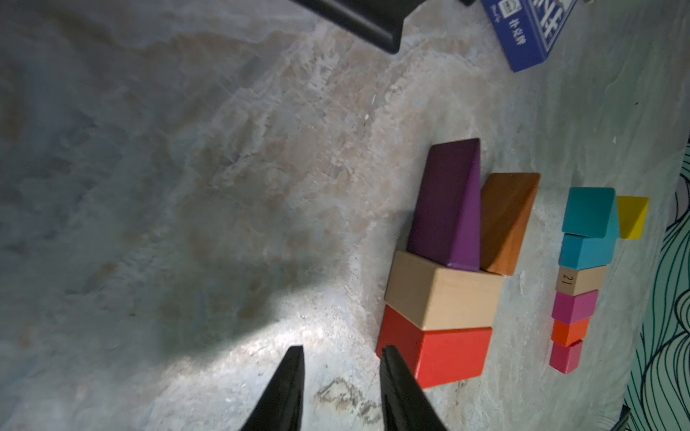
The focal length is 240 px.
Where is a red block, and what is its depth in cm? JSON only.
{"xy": [445, 350], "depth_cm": 12.3}
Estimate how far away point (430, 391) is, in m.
0.17
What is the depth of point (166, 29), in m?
0.08
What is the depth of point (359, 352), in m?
0.14
